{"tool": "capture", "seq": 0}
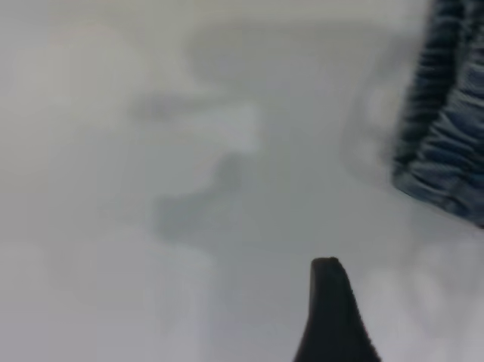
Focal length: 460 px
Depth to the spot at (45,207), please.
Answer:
210 mm
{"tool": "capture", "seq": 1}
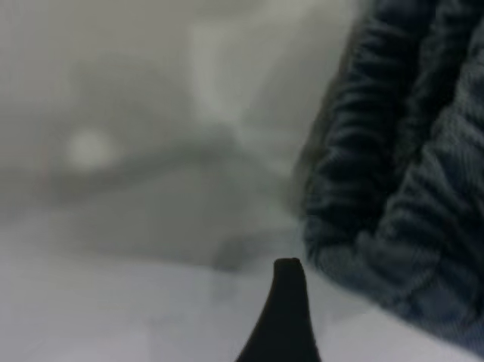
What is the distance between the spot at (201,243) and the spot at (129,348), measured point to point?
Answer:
31 mm
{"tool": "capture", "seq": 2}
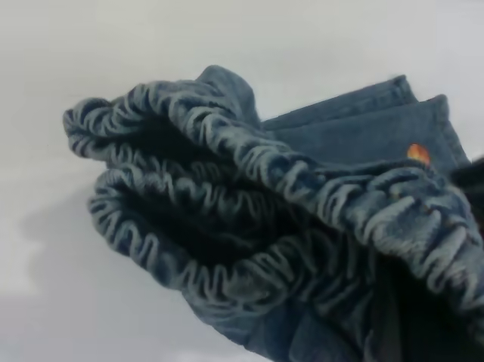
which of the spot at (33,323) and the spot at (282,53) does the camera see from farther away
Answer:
The spot at (282,53)
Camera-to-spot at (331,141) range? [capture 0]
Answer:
210 mm
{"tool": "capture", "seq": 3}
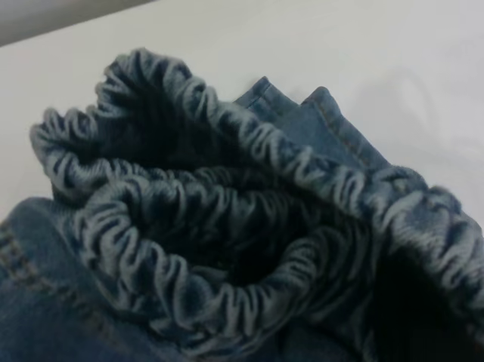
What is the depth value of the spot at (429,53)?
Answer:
406 mm
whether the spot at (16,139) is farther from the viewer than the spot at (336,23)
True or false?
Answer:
False
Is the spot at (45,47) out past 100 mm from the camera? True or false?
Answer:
True
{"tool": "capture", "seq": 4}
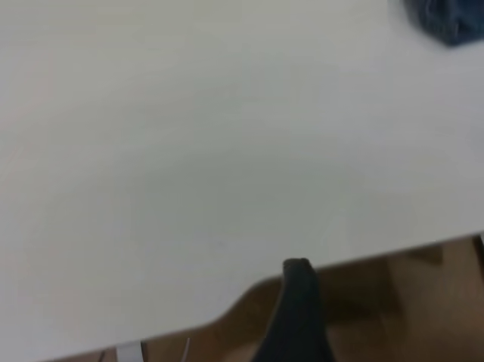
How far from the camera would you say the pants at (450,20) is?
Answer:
449 mm
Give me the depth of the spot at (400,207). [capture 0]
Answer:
212 mm
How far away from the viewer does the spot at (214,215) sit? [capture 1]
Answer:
118 mm
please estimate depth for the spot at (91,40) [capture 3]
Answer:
332 mm
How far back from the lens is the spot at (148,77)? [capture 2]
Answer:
368 mm
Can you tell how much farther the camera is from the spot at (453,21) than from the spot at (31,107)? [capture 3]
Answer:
126 mm
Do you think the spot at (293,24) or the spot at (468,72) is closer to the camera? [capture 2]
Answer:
The spot at (293,24)
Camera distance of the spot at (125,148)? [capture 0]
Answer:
210 mm
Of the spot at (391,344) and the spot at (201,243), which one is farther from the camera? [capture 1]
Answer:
The spot at (391,344)
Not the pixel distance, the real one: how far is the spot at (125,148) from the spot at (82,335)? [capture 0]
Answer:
87 mm
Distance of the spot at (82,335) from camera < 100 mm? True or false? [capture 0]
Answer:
False
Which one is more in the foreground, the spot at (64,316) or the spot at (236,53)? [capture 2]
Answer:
The spot at (64,316)
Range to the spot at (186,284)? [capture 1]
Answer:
119 mm
